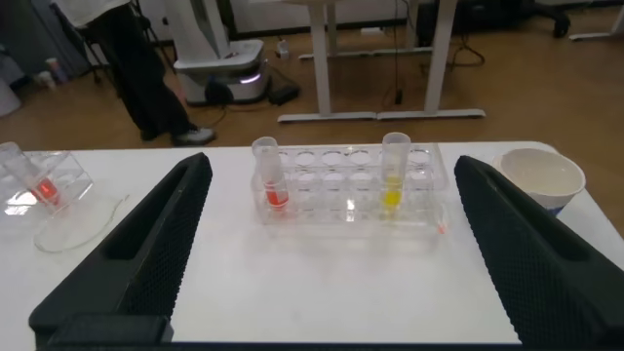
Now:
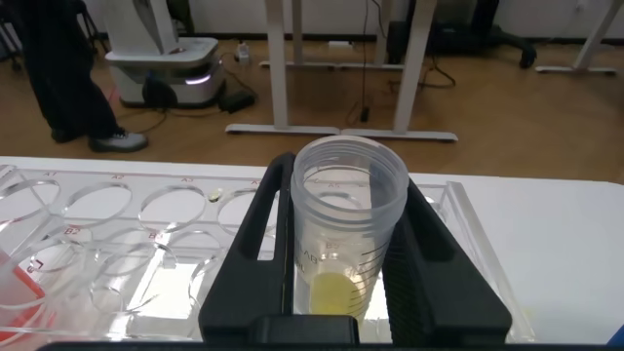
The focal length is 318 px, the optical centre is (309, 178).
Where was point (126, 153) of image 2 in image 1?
[201, 145]
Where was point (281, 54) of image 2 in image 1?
[323, 51]
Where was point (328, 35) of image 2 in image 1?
[360, 23]
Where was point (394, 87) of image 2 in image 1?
[424, 69]
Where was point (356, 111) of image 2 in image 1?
[390, 95]
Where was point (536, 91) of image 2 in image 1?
[568, 61]
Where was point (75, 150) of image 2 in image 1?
[160, 146]
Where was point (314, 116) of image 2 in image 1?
[353, 103]
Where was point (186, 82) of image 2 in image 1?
[241, 81]
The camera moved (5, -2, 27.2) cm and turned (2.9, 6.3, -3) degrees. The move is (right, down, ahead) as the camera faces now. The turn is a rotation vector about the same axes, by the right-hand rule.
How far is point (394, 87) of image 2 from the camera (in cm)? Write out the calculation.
In image 1: (424, 69)
Lens distortion: small
Corrected for the turn = (424, 69) rotated by (-2.9, -6.3, 3) degrees = (389, 95)
Disparity in y = 95 − 87 = 8 px, too small to triangulate
Estimated depth ≈ 209.9 cm
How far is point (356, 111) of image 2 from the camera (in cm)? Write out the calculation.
In image 1: (390, 95)
Lens distortion: small
Corrected for the turn = (390, 95) rotated by (-2.9, -6.3, 3) degrees = (357, 117)
Disparity in y = 117 − 111 = 6 px, too small to triangulate
Estimated depth ≈ 185.1 cm
